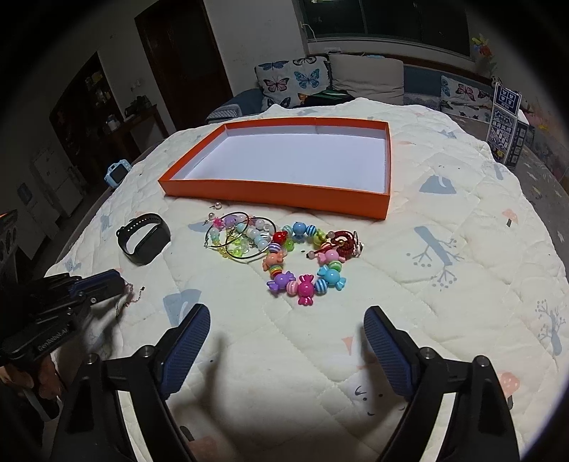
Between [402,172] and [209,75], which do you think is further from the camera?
[209,75]

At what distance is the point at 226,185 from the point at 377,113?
1.137 ft

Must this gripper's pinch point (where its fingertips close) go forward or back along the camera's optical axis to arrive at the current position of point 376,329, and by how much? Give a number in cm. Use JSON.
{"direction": "back", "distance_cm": 3.4}

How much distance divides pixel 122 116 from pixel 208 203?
315.6 cm

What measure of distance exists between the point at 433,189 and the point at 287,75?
1784 millimetres

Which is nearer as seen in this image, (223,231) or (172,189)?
(223,231)

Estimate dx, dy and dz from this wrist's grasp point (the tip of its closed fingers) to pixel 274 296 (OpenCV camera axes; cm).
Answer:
(-0.9, 0.1, 2.8)

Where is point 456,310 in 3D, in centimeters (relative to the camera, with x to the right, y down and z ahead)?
(12.1, 4.6, 11.5)

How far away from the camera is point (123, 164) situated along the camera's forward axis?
440 millimetres

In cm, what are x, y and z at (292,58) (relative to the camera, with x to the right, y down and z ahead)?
(6.3, -169.2, 142.8)

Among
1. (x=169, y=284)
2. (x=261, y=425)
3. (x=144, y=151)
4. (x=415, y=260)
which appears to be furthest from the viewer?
(x=144, y=151)

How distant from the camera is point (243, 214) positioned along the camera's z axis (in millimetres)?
225

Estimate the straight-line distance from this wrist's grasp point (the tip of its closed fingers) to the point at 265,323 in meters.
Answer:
0.028

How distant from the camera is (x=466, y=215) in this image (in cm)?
16.2

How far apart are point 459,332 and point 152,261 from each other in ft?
0.952

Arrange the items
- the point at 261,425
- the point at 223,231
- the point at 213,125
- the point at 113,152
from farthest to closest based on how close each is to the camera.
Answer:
the point at 113,152, the point at 213,125, the point at 223,231, the point at 261,425

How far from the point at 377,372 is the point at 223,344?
4.09 inches

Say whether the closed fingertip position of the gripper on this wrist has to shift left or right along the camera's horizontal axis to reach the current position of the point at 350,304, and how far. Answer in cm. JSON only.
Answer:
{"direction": "right", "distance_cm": 4.3}

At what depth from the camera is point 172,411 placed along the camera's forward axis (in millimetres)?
107

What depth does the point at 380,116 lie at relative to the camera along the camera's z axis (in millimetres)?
343

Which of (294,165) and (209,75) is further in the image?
(209,75)

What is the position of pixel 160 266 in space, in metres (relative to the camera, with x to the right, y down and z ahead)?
(-0.131, 0.022, 0.202)

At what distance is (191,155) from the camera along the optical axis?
31.9 centimetres

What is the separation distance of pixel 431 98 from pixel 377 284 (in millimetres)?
2097

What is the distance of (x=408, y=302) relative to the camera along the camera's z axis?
0.429ft

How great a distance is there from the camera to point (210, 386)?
119mm

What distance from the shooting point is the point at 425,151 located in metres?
0.244
